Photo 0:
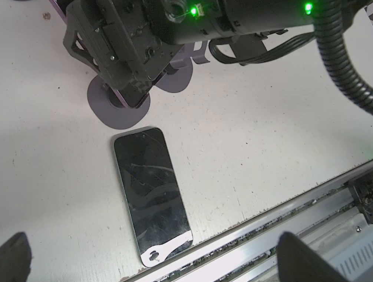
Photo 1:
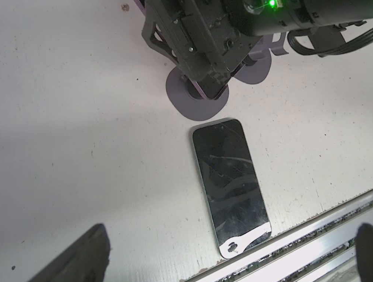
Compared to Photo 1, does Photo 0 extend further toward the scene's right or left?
right
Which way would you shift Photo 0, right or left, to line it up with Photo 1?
right
